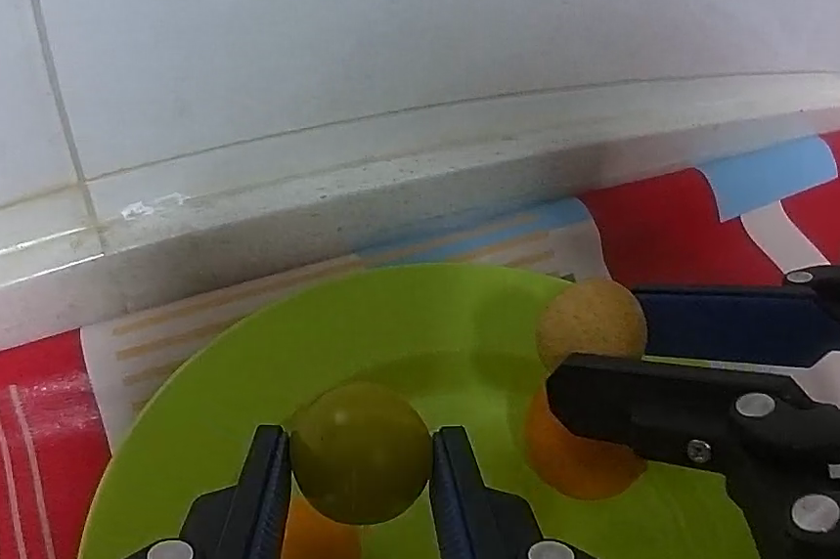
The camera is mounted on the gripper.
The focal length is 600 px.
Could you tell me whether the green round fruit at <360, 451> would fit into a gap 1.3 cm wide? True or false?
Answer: False
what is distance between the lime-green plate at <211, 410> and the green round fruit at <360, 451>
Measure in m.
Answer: I'd say 0.075 m.
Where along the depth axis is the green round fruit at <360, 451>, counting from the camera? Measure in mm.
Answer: I'd say 107 mm.
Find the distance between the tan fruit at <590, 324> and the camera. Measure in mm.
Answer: Estimated at 129 mm.
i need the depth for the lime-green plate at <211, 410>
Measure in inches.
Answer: Close to 6.6 in.
